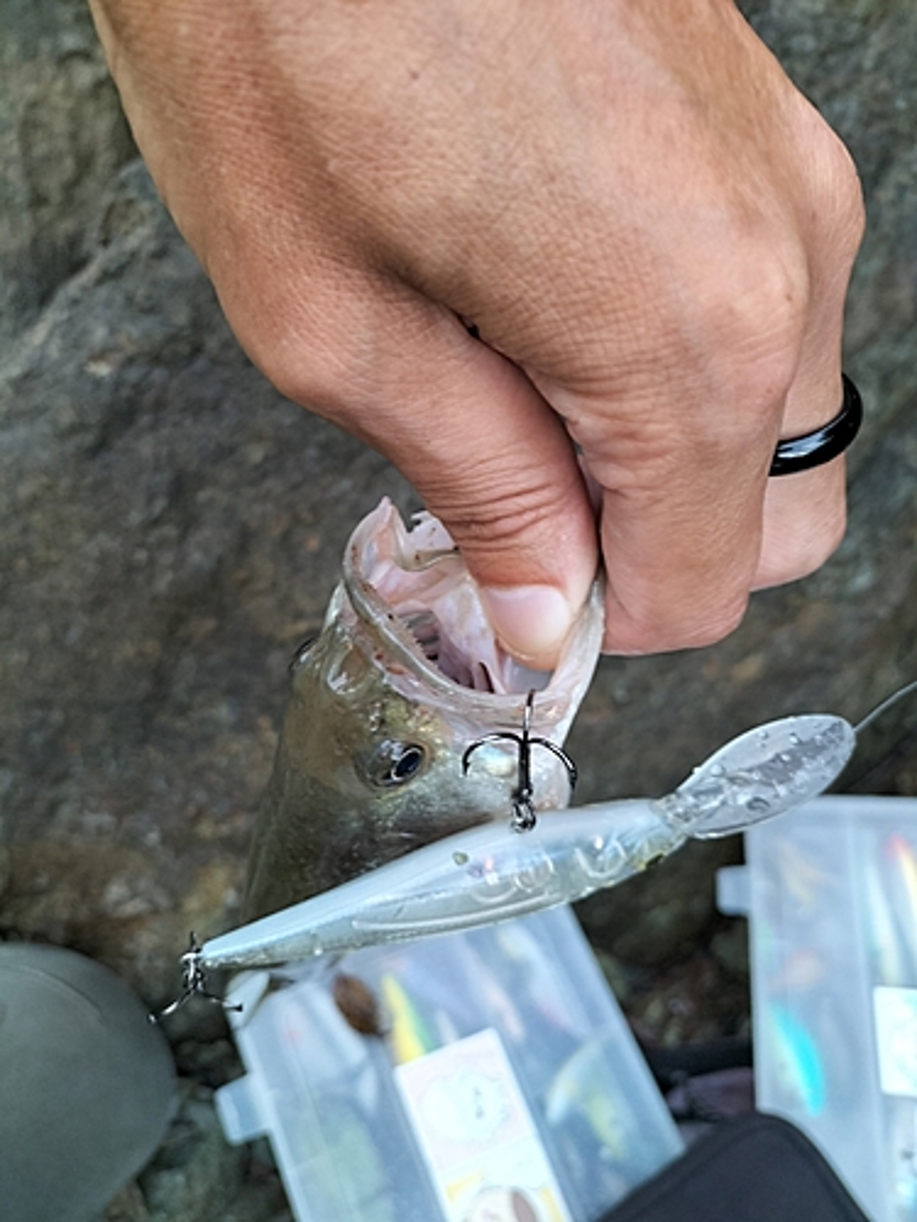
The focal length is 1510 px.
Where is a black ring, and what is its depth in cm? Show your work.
Pixel: (822, 438)
Endpoints: (769, 472), (861, 402)
Size in the image = sqrt((861 - 769)^2 + (472 - 402)^2) = 116 px
Physical size: about 1.9 cm
Distance from the camera = focal length * physical size / size in the image = 1510 * 1.9 / 116 = 24.7 cm
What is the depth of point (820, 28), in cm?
29.2
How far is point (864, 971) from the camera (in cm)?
34.2
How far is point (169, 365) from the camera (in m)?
0.29
